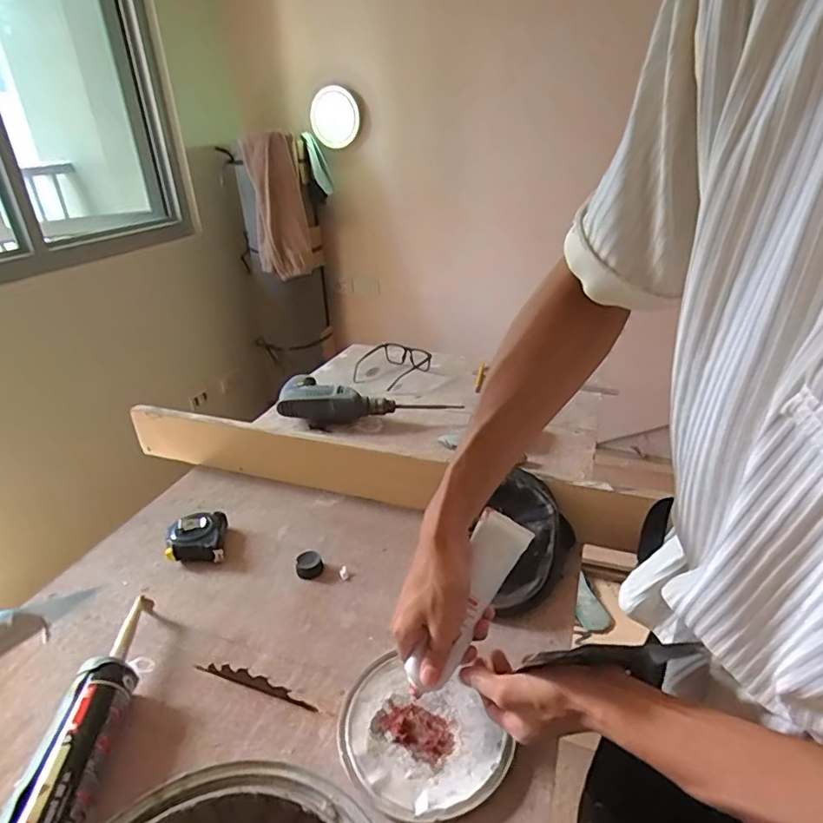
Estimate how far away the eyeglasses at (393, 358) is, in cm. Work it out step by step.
Opposite edges: (361, 356), (426, 371)
Real size ≈ 14.4 cm
Size in the image = √((426 − 361)² + (371 − 356)²) = 67 px
Focal length ≈ 540 px
Depth = focal length × real size ÷ size in the image = 540 × 14.4 ÷ 67 = 116.1 cm
